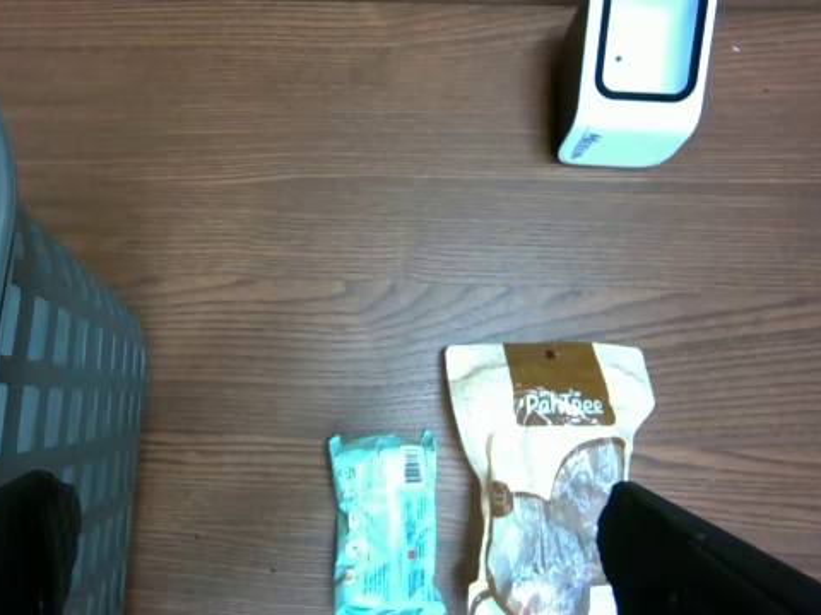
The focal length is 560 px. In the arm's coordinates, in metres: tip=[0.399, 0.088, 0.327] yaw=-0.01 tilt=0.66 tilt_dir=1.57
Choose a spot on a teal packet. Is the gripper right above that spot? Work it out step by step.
Teal packet: at (383, 467)
Going straight down, the gripper lands at: (334, 442)
Error right in the picture: about 0.035 m
Error up in the picture: about -0.016 m
Picture right, in the arm's axes = (cos(yaw), sin(yaw)) = (cos(-0.01), sin(-0.01)) = (1.000, -0.010)
Picture up, in the arm's axes = (-sin(yaw), cos(yaw)) = (0.010, 1.000)
Move = error right * picture right + error up * picture up = 0.035 * (1.000, -0.010) + (-0.016) * (0.010, 1.000) = (0.035, -0.016) m
New position = tip + move = (0.399, 0.088) + (0.035, -0.016) = (0.434, 0.072) m
Length of the move = sqrt(0.035^2 + (-0.016)^2) = 0.038 m
Lined up (within 0.02 m)? 0.038 >= 0.02, so no
